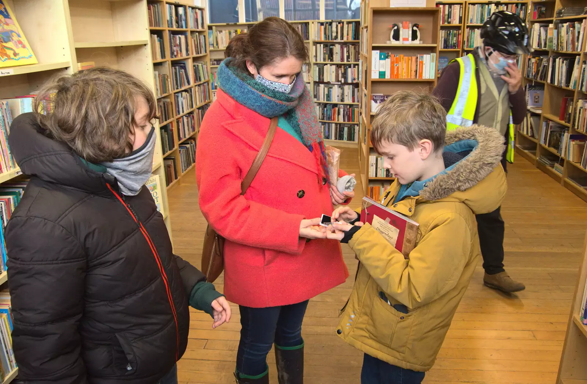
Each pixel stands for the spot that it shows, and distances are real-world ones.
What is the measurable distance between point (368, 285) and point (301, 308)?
1.06ft

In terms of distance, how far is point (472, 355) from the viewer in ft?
7.59

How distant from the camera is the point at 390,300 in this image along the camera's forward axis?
4.54ft

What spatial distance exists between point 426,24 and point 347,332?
141 inches

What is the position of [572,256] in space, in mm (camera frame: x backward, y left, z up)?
(-3395, -2092, -482)

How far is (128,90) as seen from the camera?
1043mm

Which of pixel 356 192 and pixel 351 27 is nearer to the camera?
pixel 356 192

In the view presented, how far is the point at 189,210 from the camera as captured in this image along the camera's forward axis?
179 inches

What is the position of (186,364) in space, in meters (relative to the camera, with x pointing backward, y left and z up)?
(-2.28, 0.53, -0.87)

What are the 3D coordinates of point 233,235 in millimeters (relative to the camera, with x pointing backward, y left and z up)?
(-1377, 182, -132)

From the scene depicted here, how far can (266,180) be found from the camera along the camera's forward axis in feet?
4.66

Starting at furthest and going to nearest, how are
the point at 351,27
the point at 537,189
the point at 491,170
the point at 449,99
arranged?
the point at 351,27
the point at 537,189
the point at 449,99
the point at 491,170

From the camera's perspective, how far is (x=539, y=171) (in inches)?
222

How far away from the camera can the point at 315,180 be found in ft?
5.03

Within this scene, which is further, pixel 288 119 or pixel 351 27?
pixel 351 27

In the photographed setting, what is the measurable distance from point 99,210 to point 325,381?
1508 millimetres

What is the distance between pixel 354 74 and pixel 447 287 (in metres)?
6.09

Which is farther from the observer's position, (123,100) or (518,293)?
(518,293)

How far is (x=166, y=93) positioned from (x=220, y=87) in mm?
4101

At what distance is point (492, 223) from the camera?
8.84ft

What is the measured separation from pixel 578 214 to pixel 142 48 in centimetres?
398

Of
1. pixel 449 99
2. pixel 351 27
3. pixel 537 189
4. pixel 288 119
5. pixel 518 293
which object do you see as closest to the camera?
pixel 288 119

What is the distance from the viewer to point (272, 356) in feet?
7.69
